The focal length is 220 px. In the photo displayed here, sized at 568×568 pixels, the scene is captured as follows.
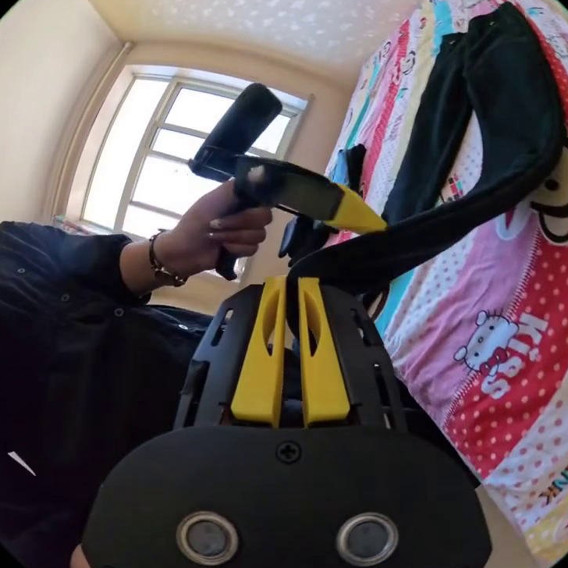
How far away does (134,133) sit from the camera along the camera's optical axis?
1.530 m

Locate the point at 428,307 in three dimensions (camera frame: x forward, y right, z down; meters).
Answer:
(0.285, 0.218, 0.036)

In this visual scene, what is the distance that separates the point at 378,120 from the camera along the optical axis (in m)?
0.670

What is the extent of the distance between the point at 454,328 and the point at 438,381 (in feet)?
0.232

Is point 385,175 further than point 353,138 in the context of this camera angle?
No

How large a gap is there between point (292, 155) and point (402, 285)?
1.598 meters

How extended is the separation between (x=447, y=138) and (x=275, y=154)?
5.507ft

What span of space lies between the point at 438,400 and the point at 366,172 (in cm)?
71.0

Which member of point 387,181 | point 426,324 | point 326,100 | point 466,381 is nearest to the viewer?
point 466,381

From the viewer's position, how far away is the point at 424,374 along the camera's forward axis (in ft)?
0.803

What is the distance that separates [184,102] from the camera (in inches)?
60.09

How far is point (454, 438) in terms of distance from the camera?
0.159 meters

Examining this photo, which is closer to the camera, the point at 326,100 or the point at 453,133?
the point at 453,133

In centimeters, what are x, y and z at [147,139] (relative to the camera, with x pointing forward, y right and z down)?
(154.5, -127.9, -135.0)

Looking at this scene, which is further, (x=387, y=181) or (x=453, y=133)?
(x=387, y=181)

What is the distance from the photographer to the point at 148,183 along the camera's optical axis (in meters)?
1.672

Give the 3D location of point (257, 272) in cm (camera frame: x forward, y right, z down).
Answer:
(180.9, -22.5, -9.4)

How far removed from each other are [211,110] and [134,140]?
80.3cm

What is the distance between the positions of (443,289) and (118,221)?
2.357 meters

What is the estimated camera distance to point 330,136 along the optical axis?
153.6 cm

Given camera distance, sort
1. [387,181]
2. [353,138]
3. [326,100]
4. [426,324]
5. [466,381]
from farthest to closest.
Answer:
[326,100] > [353,138] > [387,181] > [426,324] > [466,381]

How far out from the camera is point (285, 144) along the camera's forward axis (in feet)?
5.212

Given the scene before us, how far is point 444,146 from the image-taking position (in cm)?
31.4
